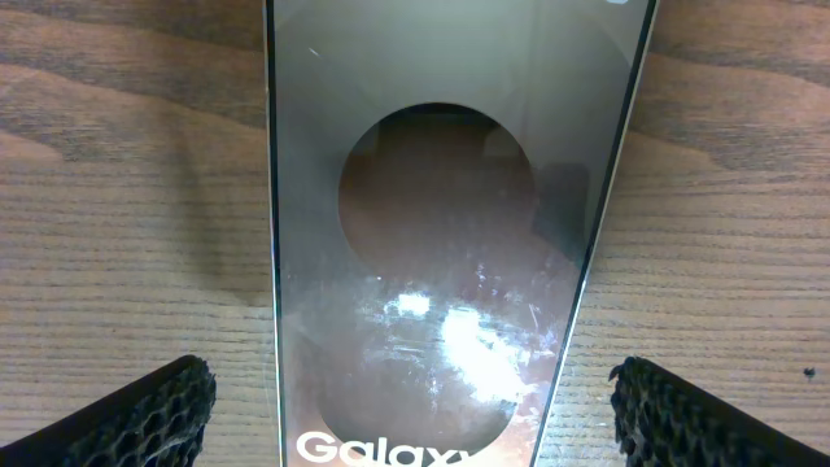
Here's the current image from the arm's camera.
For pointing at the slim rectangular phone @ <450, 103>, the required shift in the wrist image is up.
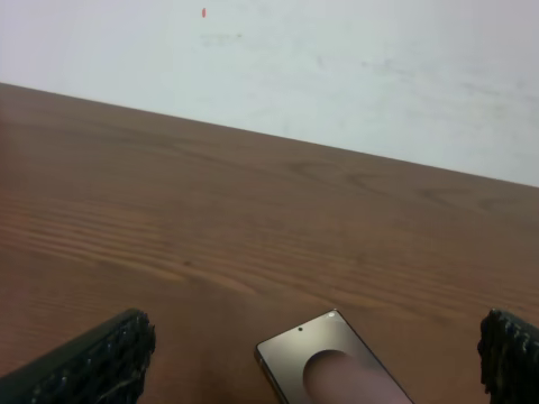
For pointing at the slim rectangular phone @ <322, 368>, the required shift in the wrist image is down.
